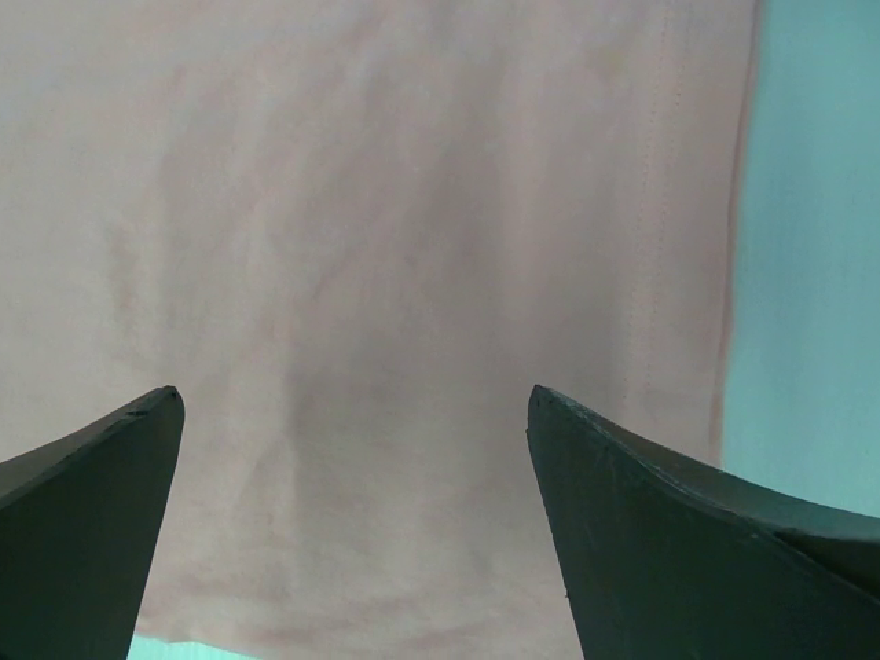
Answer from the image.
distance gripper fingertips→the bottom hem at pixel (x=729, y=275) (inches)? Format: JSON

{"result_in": 4.8}

